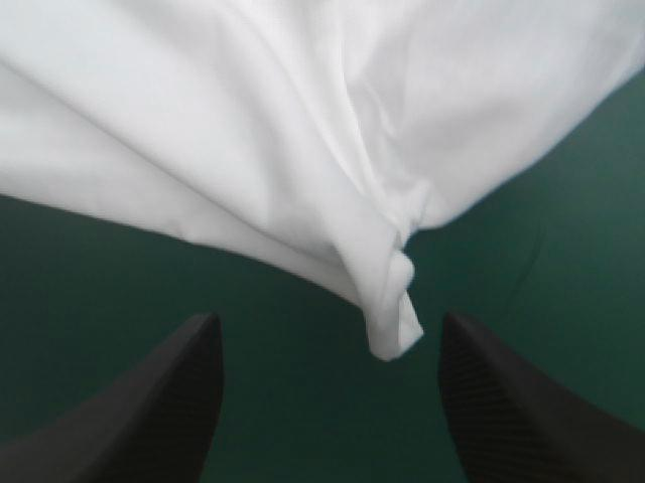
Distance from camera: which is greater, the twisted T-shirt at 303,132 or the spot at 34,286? The spot at 34,286.
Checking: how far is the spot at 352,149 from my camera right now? 18 cm.
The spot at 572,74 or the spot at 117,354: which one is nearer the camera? The spot at 572,74.
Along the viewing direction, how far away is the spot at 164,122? 18 cm.
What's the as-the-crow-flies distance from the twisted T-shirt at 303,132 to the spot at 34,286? 15 cm.
